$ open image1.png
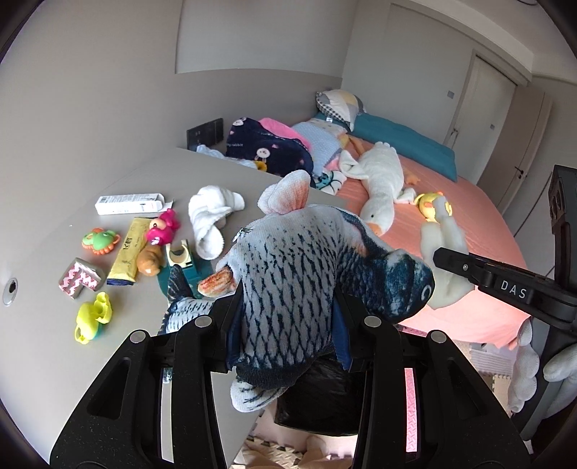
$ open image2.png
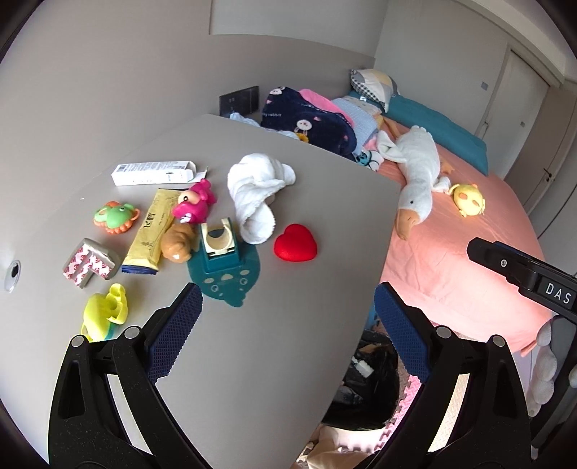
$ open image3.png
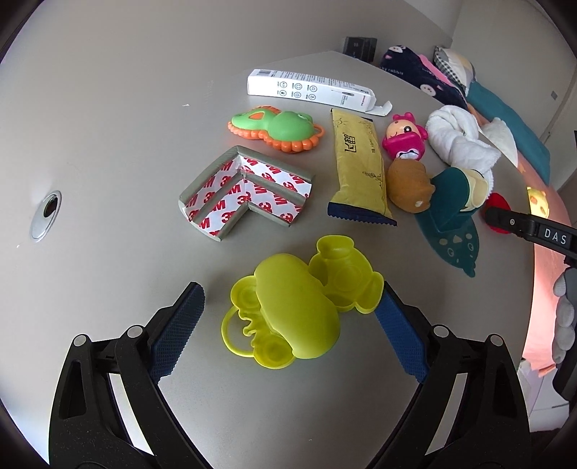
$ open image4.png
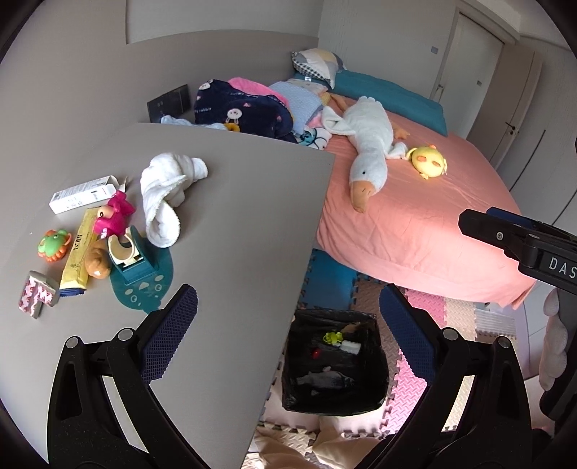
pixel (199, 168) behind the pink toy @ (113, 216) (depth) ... 3 in.
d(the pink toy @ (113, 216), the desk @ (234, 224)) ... 6 in.
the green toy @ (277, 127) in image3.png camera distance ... 6 in.
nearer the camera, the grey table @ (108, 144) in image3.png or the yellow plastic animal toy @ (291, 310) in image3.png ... The yellow plastic animal toy.
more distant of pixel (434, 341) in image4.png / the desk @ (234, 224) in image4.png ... The desk @ (234, 224) in image4.png.
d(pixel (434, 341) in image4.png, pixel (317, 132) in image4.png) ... 36 in.
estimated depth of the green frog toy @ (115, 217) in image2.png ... 8 in.
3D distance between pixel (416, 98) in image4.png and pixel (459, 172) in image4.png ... 34 in.
